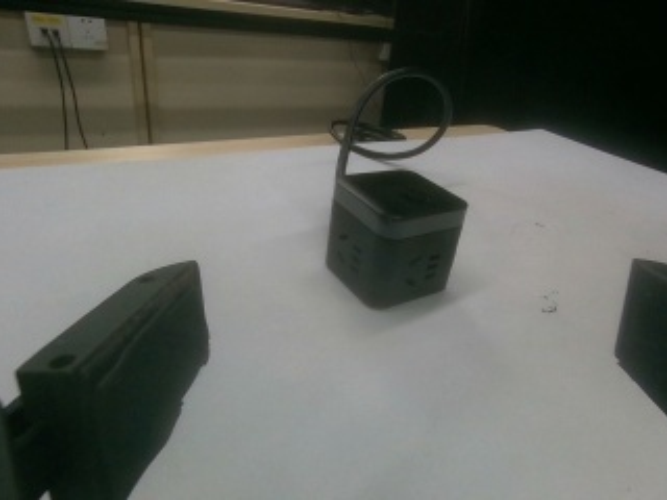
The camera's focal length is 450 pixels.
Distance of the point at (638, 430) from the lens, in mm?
About 192 millimeters.
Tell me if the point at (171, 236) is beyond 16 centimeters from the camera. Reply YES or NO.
YES
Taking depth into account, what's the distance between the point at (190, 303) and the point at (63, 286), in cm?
I'd say 19.6 centimeters.
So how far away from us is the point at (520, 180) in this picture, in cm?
Somewhere near 46.9 centimeters.
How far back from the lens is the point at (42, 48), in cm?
Roughly 120.5 centimeters.
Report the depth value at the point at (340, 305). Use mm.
I'd say 251 millimeters.
